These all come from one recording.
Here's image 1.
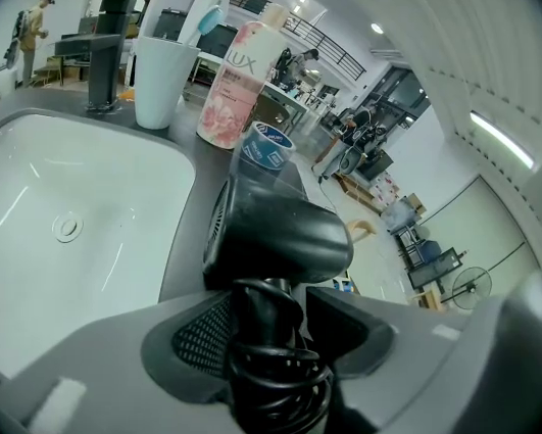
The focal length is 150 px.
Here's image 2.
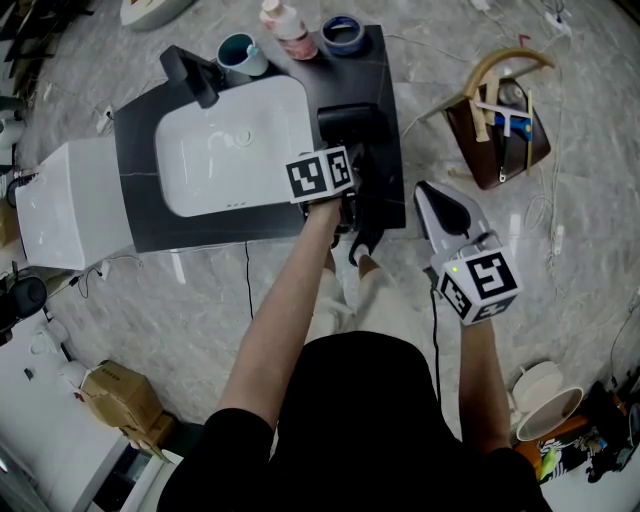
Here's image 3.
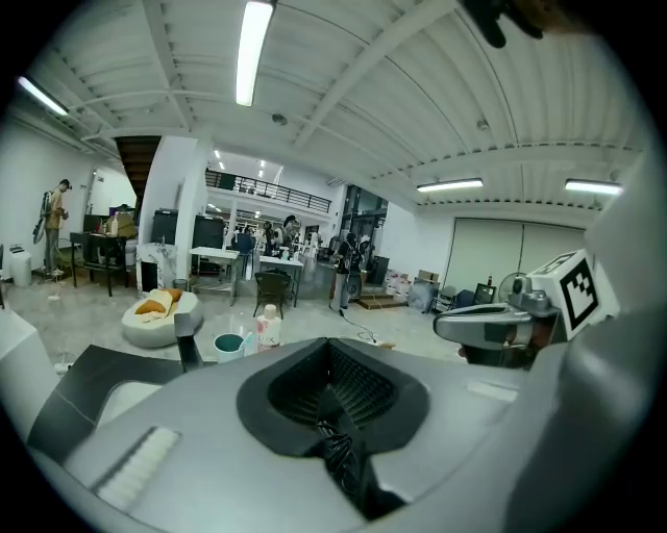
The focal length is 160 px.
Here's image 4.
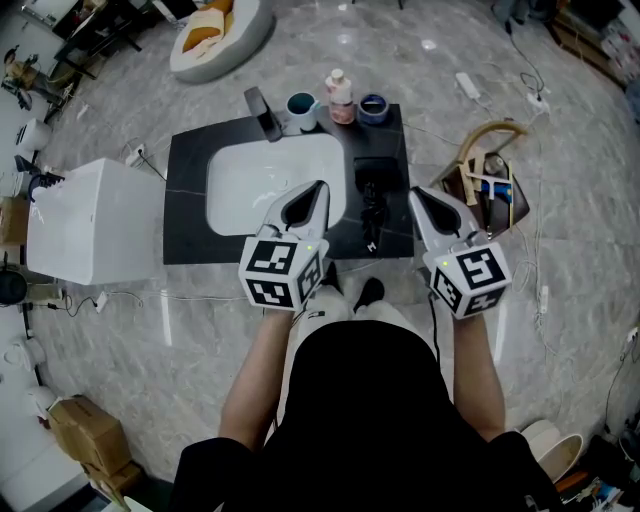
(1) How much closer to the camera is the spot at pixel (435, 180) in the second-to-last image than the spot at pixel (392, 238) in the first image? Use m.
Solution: 0.44 m
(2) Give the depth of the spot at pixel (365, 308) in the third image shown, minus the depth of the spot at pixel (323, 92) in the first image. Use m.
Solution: -3.02 m
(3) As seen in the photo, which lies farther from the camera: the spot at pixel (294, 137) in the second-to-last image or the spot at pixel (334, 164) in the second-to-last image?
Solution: the spot at pixel (334, 164) in the second-to-last image
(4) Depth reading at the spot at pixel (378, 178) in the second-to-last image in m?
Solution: around 3.18 m
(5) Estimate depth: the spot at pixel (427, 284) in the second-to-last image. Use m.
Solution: around 3.39 m
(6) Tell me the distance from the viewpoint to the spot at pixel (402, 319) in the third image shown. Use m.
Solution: around 2.88 m
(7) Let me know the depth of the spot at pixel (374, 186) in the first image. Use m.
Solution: around 3.22 m
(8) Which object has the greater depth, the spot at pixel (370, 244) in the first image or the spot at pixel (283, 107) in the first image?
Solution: the spot at pixel (370, 244) in the first image
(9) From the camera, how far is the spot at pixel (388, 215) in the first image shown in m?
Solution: around 3.06 m
